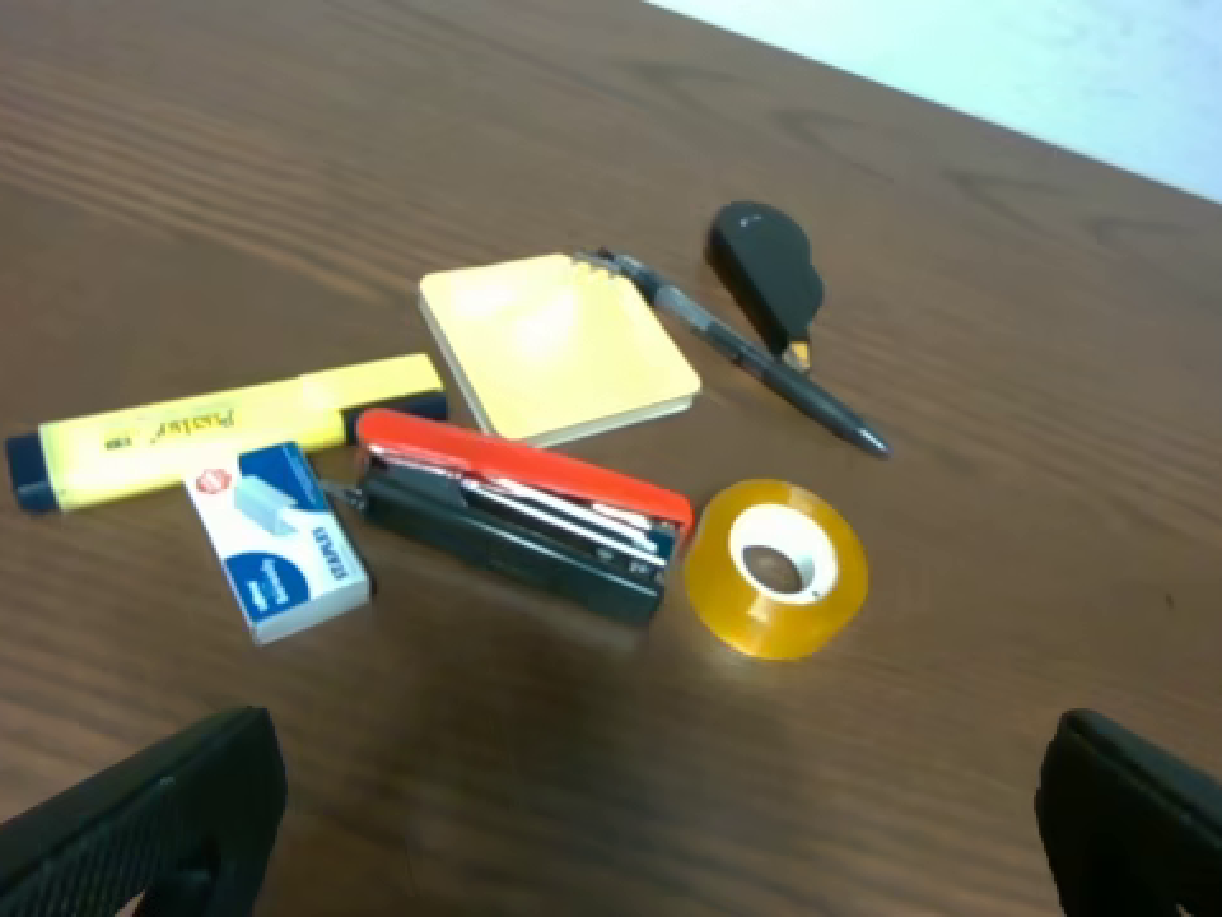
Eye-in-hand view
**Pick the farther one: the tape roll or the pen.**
I think the pen.

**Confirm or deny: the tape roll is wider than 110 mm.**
No.

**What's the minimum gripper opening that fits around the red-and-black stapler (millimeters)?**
Maybe 37 mm.

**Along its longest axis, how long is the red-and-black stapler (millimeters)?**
Approximately 95 mm.

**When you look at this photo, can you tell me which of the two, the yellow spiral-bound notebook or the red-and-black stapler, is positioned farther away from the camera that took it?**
It would be the yellow spiral-bound notebook.

